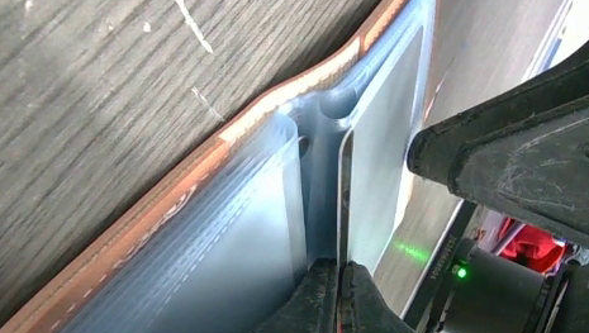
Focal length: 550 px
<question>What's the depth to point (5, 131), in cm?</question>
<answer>I'd estimate 6.4 cm.</answer>
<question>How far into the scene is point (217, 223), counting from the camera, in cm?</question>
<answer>It's roughly 9.4 cm from the lens.</answer>
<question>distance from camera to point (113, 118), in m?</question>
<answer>0.077 m, roughly.</answer>
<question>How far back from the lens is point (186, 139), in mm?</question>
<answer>That's 92 mm.</answer>
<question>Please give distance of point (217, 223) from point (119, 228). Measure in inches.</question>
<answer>Roughly 0.6 in.</answer>
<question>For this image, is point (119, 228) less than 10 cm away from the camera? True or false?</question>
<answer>true</answer>
